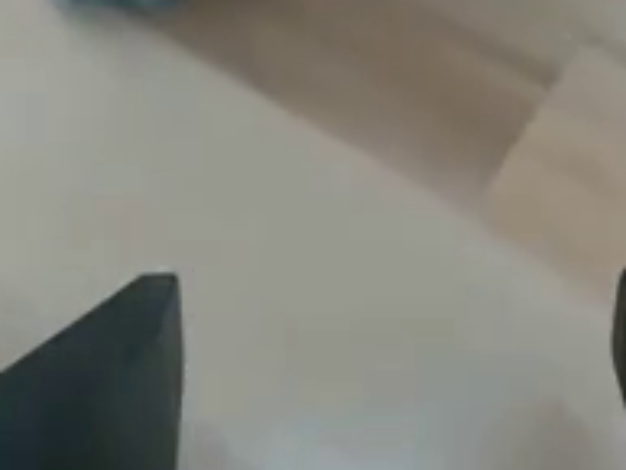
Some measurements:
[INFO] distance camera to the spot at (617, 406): 130 millimeters
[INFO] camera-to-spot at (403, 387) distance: 129 millimeters
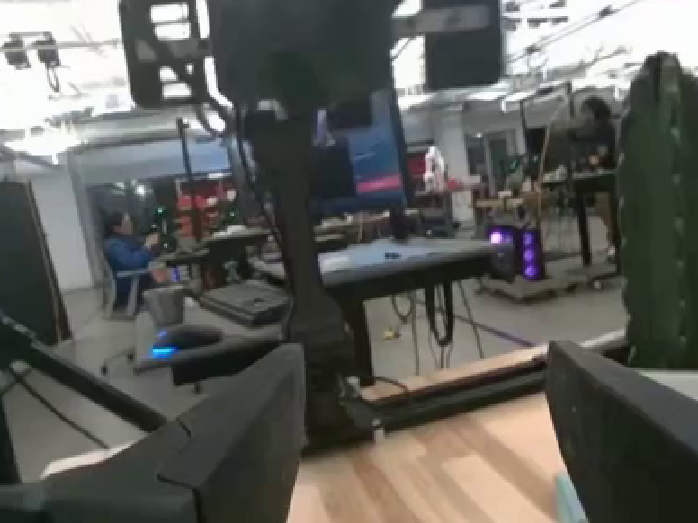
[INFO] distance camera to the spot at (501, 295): 5128 millimeters
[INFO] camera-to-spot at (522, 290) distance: 4802 millimeters
